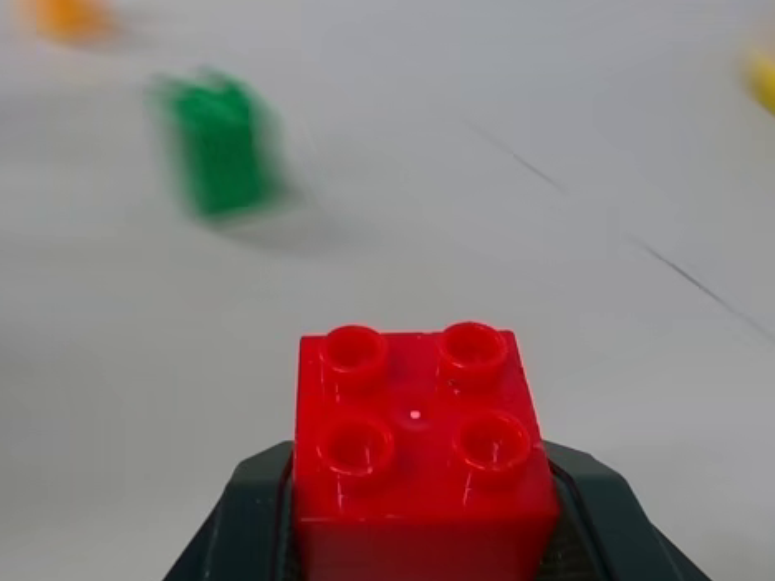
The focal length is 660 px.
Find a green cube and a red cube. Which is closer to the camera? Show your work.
Green cube: at (216, 126), depth ≈ 21.2 cm
Red cube: at (426, 500), depth ≈ 7.3 cm
Comparison: 7.3 < 21.2
Closer: red cube
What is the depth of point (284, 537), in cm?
6.7
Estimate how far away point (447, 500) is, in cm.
7.3
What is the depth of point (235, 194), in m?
0.23
